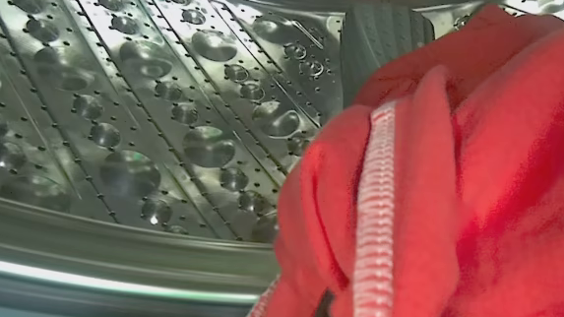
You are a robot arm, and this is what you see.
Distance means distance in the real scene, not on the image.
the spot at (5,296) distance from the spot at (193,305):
48 mm
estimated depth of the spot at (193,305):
144 mm
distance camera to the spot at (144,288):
144 mm
